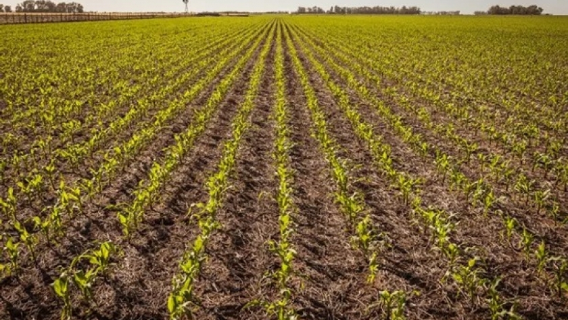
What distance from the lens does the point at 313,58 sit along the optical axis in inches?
938

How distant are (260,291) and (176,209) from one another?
2.42 meters

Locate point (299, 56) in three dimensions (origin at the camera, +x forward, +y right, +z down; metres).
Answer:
(25.03, 1.05, -6.87)

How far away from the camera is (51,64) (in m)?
19.4

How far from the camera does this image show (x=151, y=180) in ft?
21.1

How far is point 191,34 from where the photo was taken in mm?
41594

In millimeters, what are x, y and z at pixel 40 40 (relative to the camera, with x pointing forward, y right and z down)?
(30125, -19469, -9559)

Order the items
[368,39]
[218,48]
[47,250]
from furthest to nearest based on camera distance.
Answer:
[368,39]
[218,48]
[47,250]

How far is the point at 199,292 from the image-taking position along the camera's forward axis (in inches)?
174

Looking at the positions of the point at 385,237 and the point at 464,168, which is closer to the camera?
the point at 385,237

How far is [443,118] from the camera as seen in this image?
1177cm

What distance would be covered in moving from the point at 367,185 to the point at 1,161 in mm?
7433

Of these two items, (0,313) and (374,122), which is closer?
(0,313)

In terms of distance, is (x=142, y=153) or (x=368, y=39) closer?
(x=142, y=153)

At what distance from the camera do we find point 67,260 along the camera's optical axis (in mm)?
4828

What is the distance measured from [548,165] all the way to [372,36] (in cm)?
3668

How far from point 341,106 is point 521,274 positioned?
8654 mm

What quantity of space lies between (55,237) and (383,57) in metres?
23.0

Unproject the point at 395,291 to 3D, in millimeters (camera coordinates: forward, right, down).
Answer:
(4215, 1251, 1466)

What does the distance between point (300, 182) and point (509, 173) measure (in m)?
3.82

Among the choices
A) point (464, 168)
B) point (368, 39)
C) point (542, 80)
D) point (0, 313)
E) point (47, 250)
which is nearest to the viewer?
point (0, 313)

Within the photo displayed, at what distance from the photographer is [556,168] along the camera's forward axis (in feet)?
24.0

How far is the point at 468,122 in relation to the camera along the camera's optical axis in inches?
440
